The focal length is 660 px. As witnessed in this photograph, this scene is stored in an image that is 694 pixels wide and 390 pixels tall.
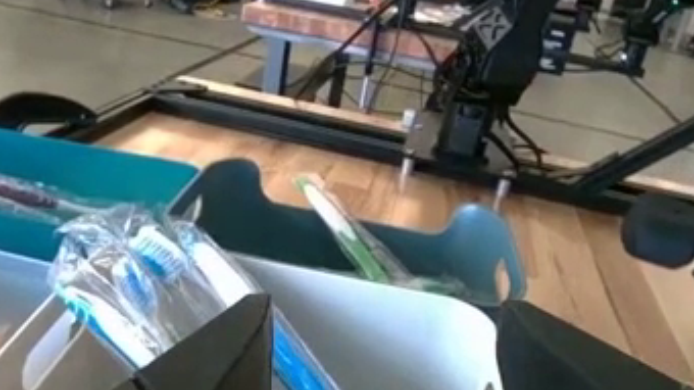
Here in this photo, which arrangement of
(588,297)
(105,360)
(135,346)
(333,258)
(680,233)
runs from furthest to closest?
(588,297), (333,258), (680,233), (105,360), (135,346)

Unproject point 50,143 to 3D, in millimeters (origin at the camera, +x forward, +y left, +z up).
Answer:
(472, 214, 37)

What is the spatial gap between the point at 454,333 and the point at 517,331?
24.0cm

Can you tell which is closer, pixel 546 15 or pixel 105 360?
pixel 105 360

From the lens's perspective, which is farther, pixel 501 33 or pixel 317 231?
pixel 501 33

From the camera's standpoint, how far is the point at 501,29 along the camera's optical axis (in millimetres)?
668

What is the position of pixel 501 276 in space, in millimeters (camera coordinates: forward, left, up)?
(414, -96, -51)

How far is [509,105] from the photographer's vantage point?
2.437 feet

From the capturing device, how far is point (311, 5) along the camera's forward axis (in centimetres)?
183.6

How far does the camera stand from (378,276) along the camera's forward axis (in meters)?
0.430

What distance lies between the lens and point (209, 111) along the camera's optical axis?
2.562 feet

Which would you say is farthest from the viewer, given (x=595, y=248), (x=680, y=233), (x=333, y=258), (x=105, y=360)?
(x=595, y=248)

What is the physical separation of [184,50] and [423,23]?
9.971 ft

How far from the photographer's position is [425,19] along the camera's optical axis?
179.0 cm

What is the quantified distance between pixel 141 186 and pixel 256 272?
179 mm

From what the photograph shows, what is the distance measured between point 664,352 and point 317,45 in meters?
1.425

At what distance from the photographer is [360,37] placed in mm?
1733

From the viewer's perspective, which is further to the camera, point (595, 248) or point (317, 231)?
point (595, 248)

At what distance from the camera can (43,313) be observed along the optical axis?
265 millimetres

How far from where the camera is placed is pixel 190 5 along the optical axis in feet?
17.024

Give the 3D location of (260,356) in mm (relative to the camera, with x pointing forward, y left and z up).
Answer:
(90, 12, -22)

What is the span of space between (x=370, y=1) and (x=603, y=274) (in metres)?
1.486

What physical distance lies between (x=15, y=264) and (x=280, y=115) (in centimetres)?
50.6
